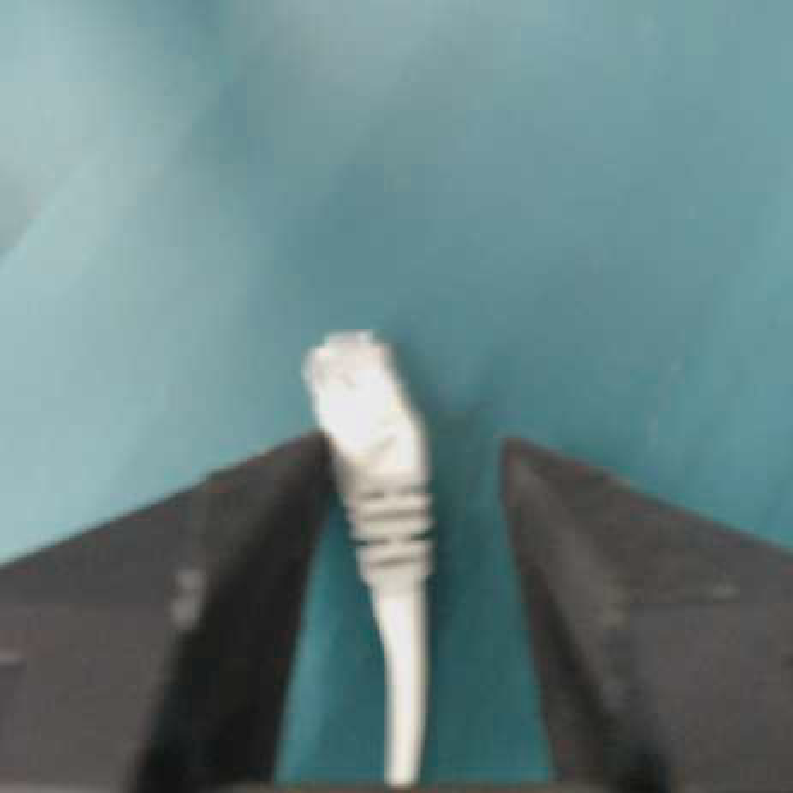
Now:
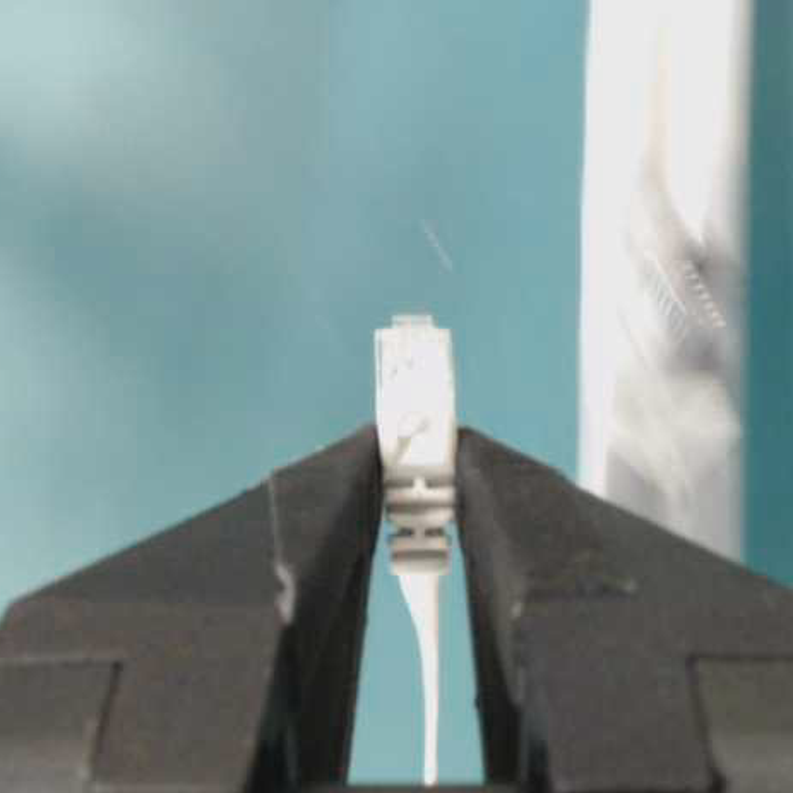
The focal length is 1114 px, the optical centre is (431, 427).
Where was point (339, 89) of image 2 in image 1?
[791, 257]
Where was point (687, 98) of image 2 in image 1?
out of view
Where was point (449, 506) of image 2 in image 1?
moved
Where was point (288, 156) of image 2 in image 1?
[693, 315]
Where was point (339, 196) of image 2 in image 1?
[742, 400]
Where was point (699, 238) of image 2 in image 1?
out of view
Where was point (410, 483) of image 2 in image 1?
moved
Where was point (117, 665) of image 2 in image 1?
on the gripper
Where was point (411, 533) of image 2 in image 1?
moved
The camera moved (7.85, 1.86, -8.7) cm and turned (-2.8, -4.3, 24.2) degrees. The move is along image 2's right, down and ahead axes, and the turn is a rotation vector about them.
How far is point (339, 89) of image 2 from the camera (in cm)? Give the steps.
In image 1: (791, 257)
Lens distortion: small
With the camera's turn undone = (791, 257) rotated by (2.8, 4.3, -24.2) degrees = (770, 42)
Shift in x = 770 - 339 = 431 px
Pixels from centre = 770 - 431 = 339 px
Depth = (focal length * move right - pixels from centre * move ahead) / shift = (1114 * 7.85 - 339 * (-8.7)) / 431 = (8744.9 - (-2949.3)) / 431 = 11694.2 / 431 = 27.1 cm
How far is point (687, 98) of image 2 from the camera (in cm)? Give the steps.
In image 1: out of view, so can't triangulate
Estimated depth: about 25.7 cm
